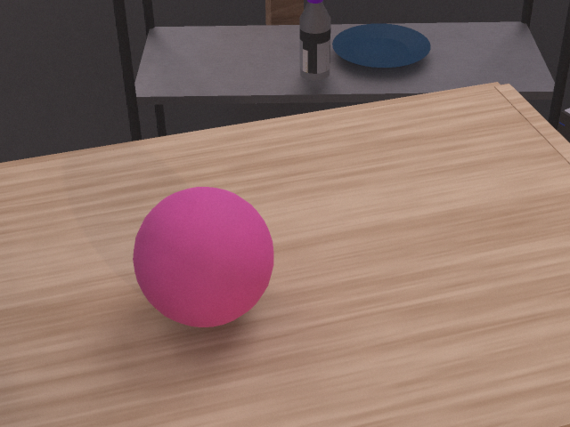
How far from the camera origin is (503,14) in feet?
8.85

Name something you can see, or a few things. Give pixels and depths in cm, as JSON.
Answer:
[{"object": "ball", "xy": [203, 256], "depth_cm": 24.3}]

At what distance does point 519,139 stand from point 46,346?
0.620ft

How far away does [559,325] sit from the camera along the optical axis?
267 mm

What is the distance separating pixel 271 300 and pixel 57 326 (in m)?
0.06

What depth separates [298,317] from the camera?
0.891 feet

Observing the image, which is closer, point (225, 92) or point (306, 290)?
point (306, 290)

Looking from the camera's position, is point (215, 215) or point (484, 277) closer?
point (215, 215)

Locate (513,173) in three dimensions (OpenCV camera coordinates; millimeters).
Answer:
(81, -14, 330)

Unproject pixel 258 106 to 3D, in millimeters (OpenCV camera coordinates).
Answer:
(-65, -266, 2296)

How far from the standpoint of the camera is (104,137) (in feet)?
7.19

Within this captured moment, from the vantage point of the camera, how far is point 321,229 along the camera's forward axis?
0.30m

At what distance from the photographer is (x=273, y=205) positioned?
316mm

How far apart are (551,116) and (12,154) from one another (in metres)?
1.20

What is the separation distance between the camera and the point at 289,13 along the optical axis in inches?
98.62

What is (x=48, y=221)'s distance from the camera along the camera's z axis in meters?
0.31

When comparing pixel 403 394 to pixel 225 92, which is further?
pixel 225 92

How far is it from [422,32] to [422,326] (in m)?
1.74
